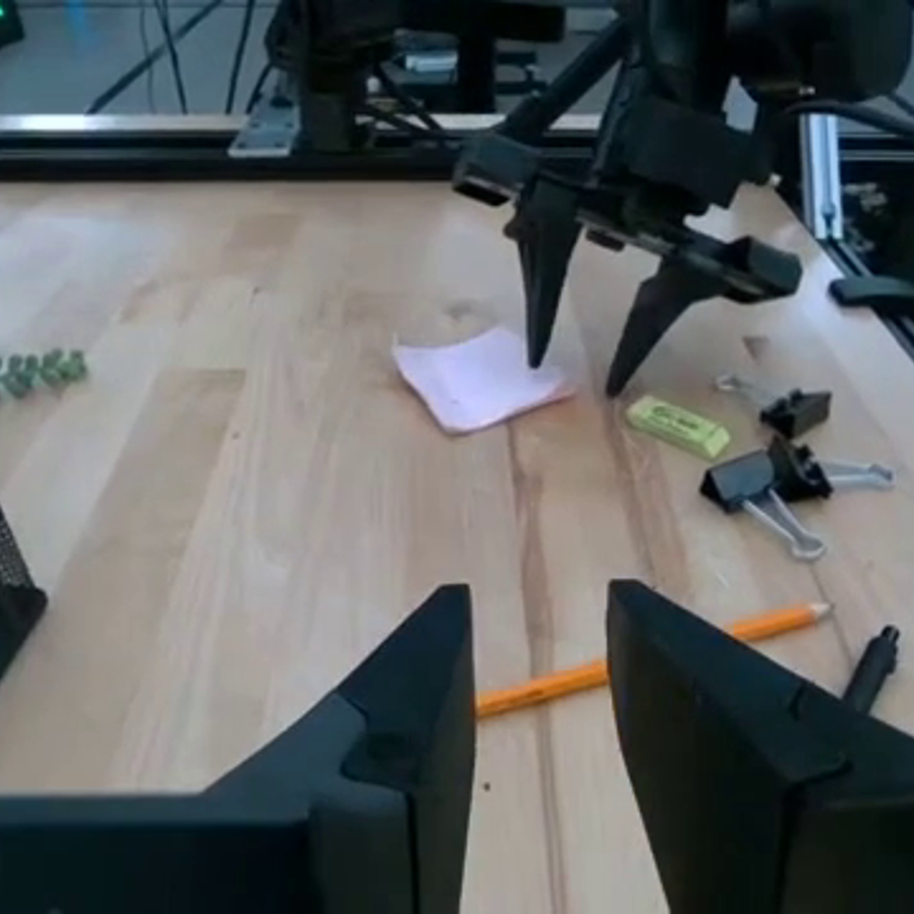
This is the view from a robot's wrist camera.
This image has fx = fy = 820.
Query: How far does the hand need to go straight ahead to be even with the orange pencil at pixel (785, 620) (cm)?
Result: ~17.5 cm
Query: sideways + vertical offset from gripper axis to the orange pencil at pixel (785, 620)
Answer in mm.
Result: 114 mm right, 106 mm down
